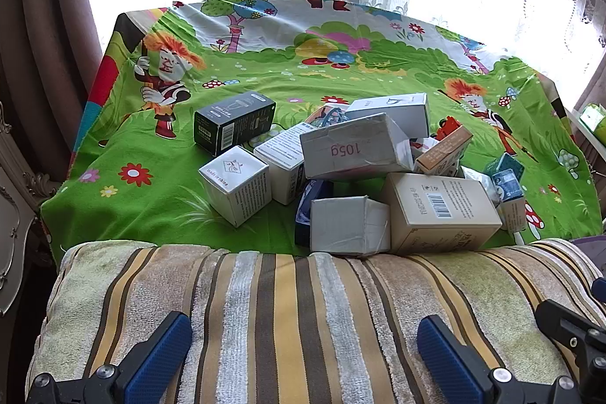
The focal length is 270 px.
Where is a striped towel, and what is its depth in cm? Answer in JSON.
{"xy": [301, 328], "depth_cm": 10.1}
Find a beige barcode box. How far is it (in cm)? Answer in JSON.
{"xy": [441, 214], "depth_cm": 17.3}
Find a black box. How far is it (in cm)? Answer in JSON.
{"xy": [235, 122], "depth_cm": 23.5}
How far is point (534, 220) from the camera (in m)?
0.256
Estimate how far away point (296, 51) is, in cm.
45.4
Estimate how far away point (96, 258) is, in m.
0.130
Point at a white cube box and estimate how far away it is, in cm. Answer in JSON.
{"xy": [237, 186], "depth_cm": 18.1}
